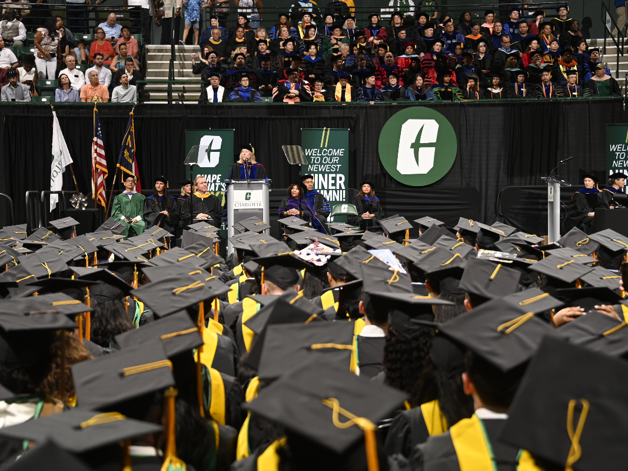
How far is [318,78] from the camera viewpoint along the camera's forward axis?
13181 millimetres

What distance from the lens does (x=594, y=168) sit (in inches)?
489

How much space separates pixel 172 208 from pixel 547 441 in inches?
401

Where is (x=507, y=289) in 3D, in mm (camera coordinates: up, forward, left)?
(-314, 3760, -1127)

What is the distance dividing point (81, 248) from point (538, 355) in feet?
16.0

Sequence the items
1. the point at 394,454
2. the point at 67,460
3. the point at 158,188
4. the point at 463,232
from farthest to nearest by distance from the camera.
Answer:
the point at 158,188
the point at 463,232
the point at 394,454
the point at 67,460

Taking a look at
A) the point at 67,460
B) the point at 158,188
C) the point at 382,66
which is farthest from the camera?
the point at 382,66

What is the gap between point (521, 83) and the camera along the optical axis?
13.4 metres

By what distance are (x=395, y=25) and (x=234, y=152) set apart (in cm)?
509

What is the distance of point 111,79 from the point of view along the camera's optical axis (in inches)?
515

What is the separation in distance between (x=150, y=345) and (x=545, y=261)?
334cm

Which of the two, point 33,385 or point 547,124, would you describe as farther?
point 547,124

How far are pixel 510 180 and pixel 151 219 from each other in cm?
698

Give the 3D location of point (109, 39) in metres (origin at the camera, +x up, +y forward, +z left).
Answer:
(4.35, 14.27, 4.55)

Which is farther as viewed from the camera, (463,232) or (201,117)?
(201,117)

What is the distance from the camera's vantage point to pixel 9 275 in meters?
4.70

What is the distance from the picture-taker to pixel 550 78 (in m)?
13.2

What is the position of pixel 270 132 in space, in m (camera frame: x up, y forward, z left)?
(2.02, 12.67, 0.86)

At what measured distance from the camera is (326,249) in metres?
5.64

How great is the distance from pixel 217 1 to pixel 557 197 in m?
9.84

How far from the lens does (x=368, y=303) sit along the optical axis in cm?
307

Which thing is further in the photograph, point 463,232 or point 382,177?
point 382,177

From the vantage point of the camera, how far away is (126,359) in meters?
2.19
